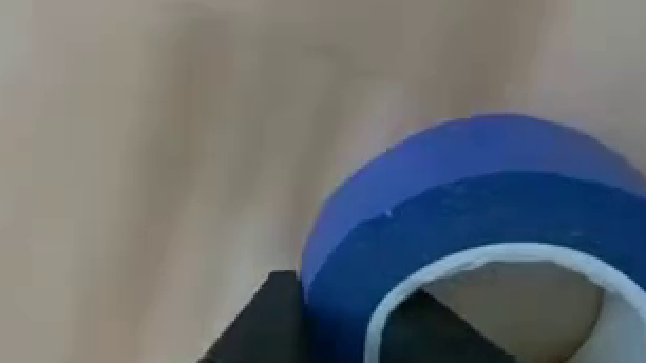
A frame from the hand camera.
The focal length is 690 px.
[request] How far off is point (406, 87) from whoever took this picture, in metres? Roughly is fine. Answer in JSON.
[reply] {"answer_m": 0.10}
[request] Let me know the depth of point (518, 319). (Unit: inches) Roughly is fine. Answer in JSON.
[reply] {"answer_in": 4}
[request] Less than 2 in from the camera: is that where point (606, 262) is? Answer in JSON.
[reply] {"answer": false}
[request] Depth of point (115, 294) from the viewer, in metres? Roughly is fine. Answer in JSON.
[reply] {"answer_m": 0.12}
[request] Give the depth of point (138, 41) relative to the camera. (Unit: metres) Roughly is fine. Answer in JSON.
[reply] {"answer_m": 0.10}
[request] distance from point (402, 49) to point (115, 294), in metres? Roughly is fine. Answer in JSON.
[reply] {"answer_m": 0.06}
